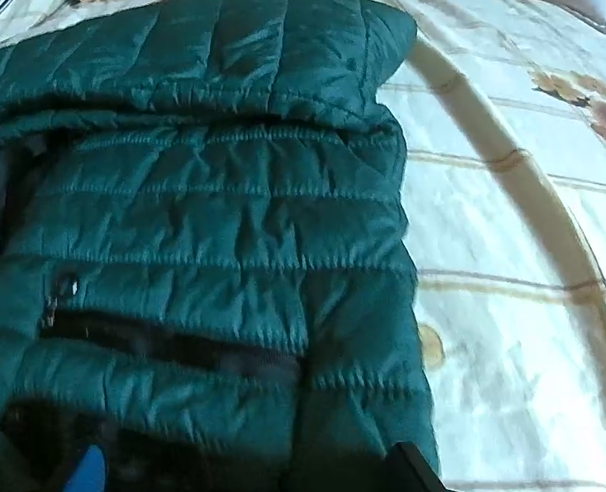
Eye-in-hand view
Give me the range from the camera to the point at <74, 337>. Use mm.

150mm

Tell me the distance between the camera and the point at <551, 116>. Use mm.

309mm

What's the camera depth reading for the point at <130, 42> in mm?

268mm

